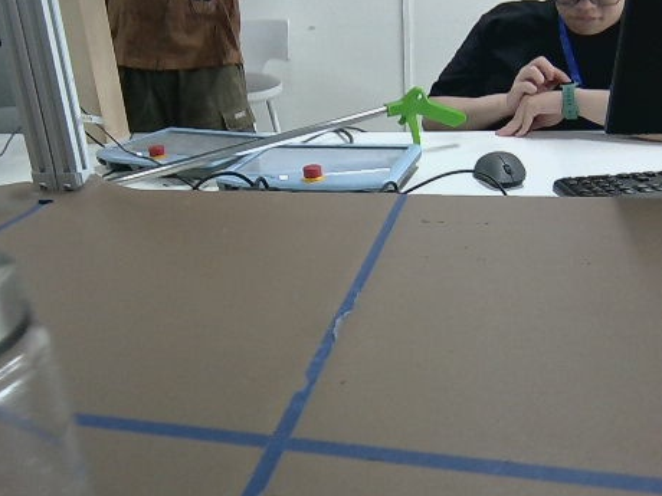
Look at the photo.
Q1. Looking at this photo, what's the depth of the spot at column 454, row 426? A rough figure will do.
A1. About 356 millimeters.

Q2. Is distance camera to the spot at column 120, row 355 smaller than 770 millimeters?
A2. Yep.

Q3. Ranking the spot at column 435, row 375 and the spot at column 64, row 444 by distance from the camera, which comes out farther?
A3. The spot at column 435, row 375.

